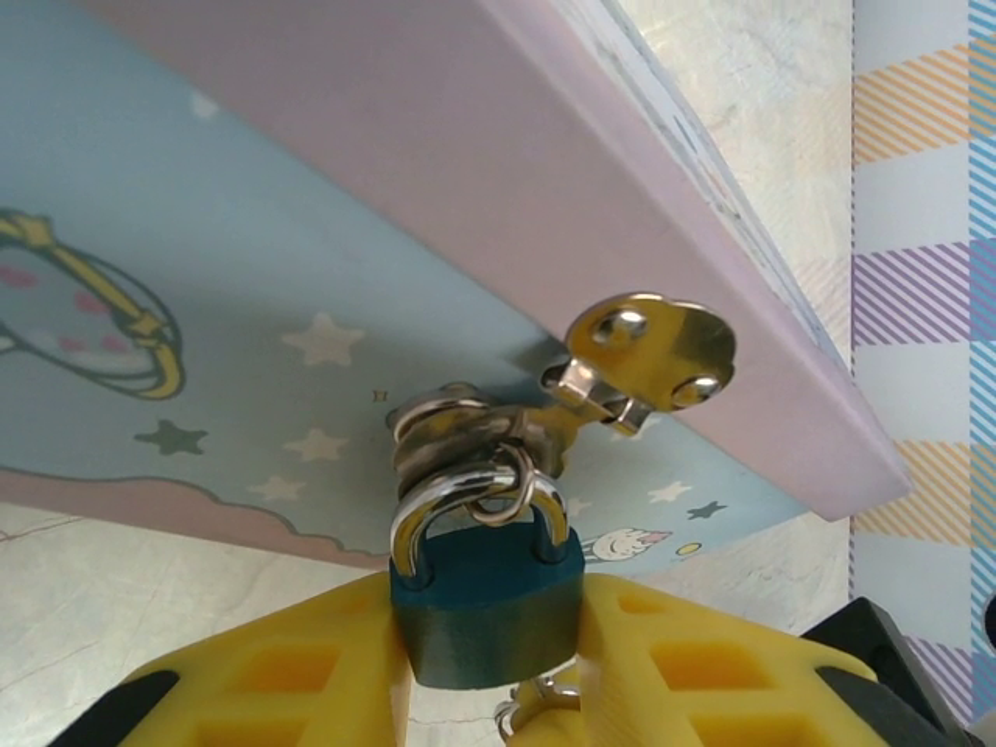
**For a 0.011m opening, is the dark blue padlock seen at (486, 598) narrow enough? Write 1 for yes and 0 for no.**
0

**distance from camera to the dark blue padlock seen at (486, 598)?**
Looks like 0.074m.

